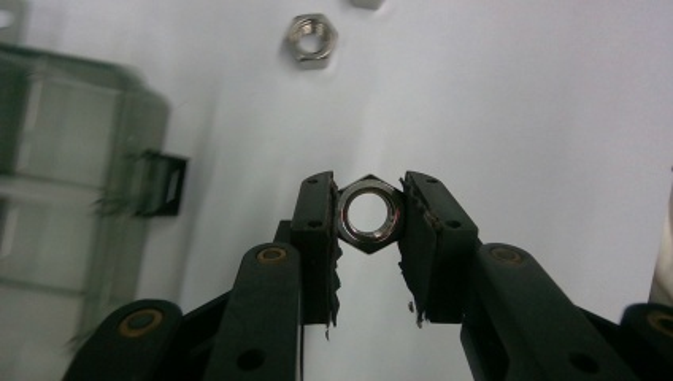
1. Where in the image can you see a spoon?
not in the image
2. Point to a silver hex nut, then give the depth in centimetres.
(367,215), 16.2 centimeters
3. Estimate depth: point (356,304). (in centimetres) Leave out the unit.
16.2
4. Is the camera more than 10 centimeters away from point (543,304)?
no
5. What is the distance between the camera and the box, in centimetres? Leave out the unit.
15.4
